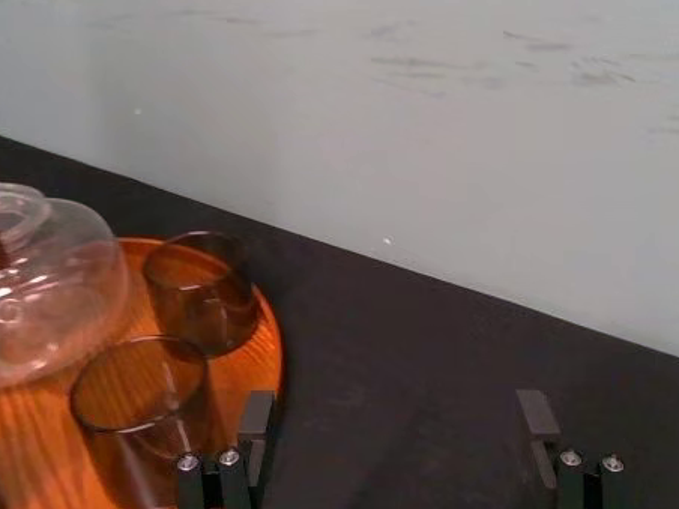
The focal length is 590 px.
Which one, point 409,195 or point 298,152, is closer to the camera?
point 409,195

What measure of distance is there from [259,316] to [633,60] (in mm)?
280

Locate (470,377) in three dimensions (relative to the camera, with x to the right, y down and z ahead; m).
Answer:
(0.081, 0.075, 0.361)

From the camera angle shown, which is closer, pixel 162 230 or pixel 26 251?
pixel 26 251

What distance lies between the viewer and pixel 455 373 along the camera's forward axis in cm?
36.5

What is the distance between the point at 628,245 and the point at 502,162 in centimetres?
9.5

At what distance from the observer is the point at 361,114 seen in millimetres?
434

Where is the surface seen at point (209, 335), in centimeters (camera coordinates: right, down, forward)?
(-8.1, 5.0, 37.7)

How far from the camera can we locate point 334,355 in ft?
1.273

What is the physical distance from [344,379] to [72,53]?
471 millimetres

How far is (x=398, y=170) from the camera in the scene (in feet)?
1.438

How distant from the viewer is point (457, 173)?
0.408m

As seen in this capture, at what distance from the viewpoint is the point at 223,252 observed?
1.340 feet

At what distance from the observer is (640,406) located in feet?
1.086

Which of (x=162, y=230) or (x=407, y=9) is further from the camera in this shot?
(x=162, y=230)

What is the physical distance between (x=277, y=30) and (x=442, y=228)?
0.195m

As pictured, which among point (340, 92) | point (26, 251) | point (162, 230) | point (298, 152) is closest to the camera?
point (26, 251)

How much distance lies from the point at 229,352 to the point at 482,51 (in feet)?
0.816

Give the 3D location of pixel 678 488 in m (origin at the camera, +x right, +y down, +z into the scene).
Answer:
(0.168, 0.116, 0.286)

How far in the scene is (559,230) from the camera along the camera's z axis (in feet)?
1.258

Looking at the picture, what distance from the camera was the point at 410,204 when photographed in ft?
1.464

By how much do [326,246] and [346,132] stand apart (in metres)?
0.102

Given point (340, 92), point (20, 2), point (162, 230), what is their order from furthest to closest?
point (20, 2), point (162, 230), point (340, 92)
